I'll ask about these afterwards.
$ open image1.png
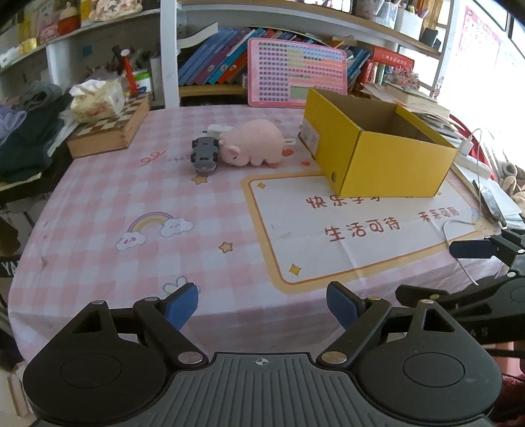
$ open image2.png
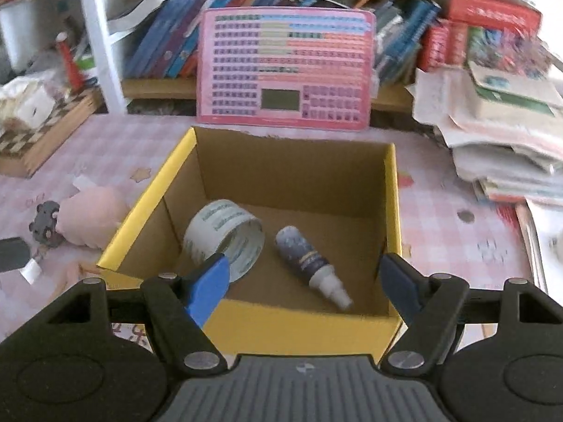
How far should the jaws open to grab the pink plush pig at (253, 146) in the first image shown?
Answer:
7.5 cm wide.
